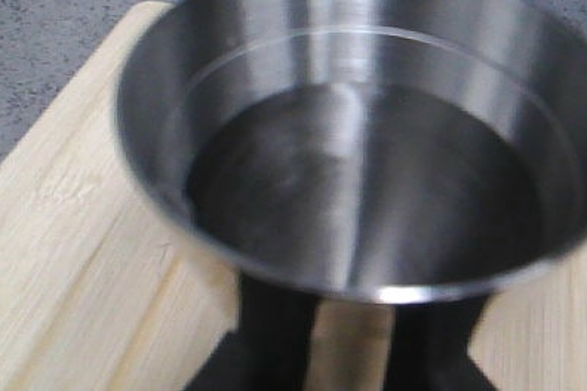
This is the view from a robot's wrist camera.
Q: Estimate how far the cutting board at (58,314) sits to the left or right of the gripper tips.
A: Approximately 7.6 cm left.
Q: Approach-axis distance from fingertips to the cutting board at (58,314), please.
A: The cutting board at (58,314) is 7.7 cm ahead.
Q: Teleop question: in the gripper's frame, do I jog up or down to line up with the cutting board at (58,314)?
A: Go down.
